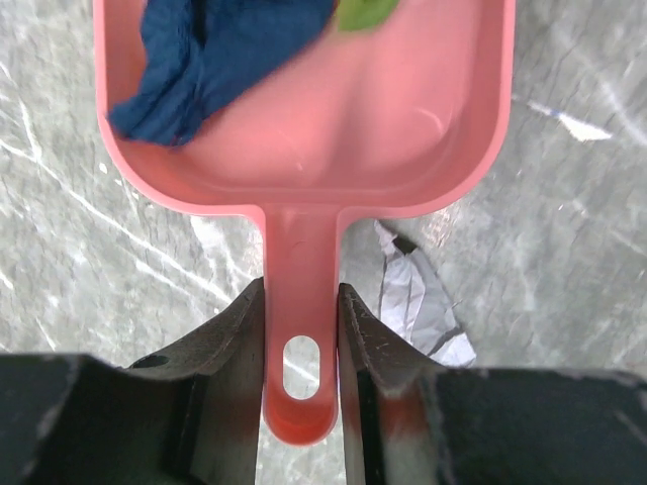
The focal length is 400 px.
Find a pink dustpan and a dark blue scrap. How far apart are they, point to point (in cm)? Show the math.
Pink dustpan: pixel (382, 123), depth ≈ 16.0 cm
Dark blue scrap: pixel (209, 47), depth ≈ 14.7 cm
Gap in the image plane ≈ 7.1 cm
Depth gap = 16.0 − 14.7 = 1.3 cm
Distance = √(gap in the image plane² + depth gap²) = √(7.1² + 1.3²) = 7.2 cm
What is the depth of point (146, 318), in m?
0.230
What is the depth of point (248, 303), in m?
0.116
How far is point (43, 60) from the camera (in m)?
0.187
